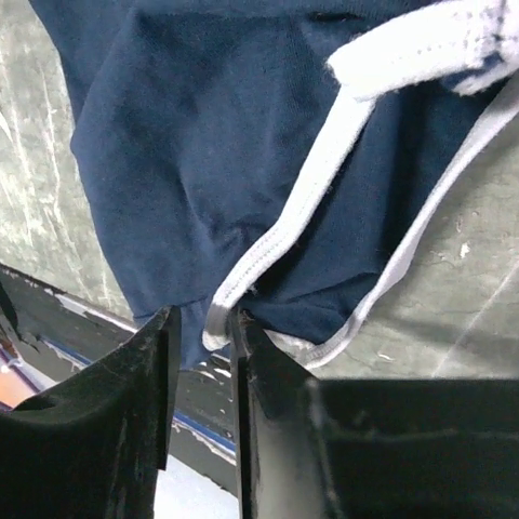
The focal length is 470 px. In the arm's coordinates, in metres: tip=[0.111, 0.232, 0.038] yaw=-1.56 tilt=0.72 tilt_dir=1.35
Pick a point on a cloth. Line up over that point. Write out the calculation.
Cloth: at (204, 80)
Where the gripper would land: (212, 311)
Gap right in the picture ≈ -0.008 m
Gap up in the picture ≈ 0.070 m
Picture right, in the arm's axes = (cos(yaw), sin(yaw)) = (cos(-1.56), sin(-1.56)) = (0.011, -1.000)
Picture up, in the arm's axes = (-sin(yaw), cos(yaw)) = (1.000, 0.011)
Move = gap right * picture right + gap up * picture up = -0.008 * (0.011, -1.000) + 0.070 * (1.000, 0.011) = (0.070, 0.009) m
Target = tip + move = (0.111, 0.232) + (0.070, 0.009) = (0.181, 0.241) m
Distance to move = sqrt(0.070^2 + 0.009^2) = 0.071 m
Lined up already (within 0.02 m)? 0.071 >= 0.02, so no
